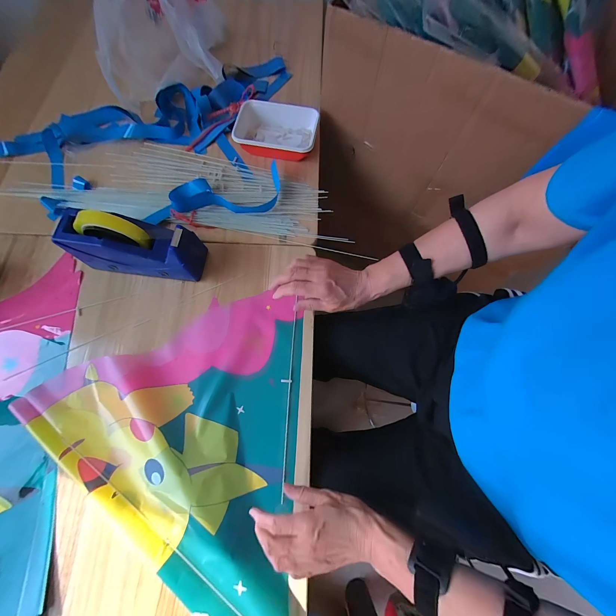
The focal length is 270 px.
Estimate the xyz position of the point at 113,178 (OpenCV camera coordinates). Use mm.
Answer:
(-406, -271, 558)

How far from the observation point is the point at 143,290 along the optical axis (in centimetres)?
48.9

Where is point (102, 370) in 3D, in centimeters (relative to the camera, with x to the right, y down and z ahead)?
(-33.1, 10.0, 43.1)

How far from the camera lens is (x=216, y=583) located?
1.159 feet

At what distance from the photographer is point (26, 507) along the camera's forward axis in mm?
388

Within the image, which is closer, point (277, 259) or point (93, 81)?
point (277, 259)

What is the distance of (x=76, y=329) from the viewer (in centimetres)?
46.3

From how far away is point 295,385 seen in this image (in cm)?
44.2

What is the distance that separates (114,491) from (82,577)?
0.11 meters

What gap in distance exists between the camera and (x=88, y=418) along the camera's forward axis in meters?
0.42

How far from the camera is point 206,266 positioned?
19.86 inches

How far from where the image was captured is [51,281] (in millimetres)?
496

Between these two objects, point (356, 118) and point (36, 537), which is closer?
point (36, 537)

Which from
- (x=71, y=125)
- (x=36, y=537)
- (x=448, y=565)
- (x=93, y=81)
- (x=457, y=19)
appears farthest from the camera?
(x=93, y=81)

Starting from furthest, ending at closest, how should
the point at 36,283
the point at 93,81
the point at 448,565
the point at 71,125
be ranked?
the point at 93,81, the point at 71,125, the point at 36,283, the point at 448,565

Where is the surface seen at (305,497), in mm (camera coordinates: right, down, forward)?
(-4, 238, 335)

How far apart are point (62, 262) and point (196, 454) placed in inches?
17.36

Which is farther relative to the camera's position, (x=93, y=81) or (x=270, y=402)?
(x=93, y=81)

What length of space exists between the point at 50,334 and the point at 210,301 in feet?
0.90

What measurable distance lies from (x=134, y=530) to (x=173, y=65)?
897mm

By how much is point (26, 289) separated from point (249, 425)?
0.48 metres

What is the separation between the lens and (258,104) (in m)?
0.58

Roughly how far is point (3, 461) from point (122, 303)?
28.3 cm
